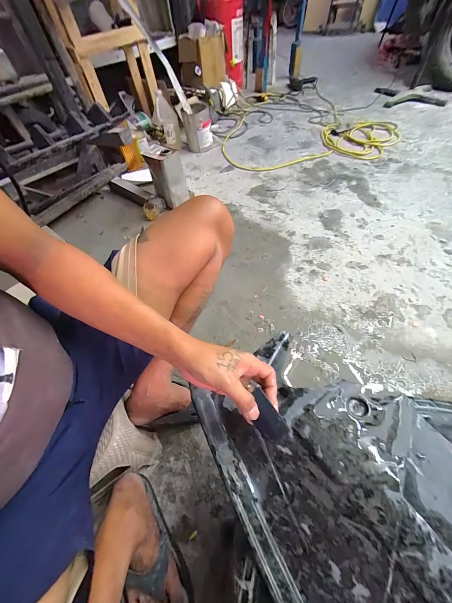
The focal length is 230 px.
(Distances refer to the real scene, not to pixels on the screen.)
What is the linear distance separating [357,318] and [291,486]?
0.558 meters

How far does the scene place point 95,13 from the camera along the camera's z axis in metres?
1.402

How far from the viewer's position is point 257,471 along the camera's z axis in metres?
0.341

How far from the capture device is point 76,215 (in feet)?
3.928

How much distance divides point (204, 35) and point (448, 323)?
2248 mm

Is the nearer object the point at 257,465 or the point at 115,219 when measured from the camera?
the point at 257,465

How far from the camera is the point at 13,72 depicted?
109.4 cm

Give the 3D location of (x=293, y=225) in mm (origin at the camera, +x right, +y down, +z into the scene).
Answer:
(290, -325, 1021)

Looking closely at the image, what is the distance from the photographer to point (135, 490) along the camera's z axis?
1.468 ft

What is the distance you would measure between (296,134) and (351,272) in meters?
1.192

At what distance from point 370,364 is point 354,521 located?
0.438 meters

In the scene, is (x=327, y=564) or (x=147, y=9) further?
(x=147, y=9)

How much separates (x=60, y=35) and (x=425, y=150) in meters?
1.952

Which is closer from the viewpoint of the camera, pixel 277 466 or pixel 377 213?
pixel 277 466

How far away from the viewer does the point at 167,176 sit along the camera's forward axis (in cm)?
102.7

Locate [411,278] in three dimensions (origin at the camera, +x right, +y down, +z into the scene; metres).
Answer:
(0.641, -0.079, 0.812)

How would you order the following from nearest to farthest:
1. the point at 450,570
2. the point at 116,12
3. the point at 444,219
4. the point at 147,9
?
the point at 450,570 < the point at 444,219 < the point at 147,9 < the point at 116,12

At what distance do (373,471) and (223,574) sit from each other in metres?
0.356

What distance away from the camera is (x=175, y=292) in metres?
0.420

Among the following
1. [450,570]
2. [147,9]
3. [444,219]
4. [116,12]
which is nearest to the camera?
[450,570]

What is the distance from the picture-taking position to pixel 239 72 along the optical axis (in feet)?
6.632

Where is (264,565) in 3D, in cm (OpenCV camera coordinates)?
(4.7, 32.5, 28.3)

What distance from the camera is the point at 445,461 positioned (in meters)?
0.331
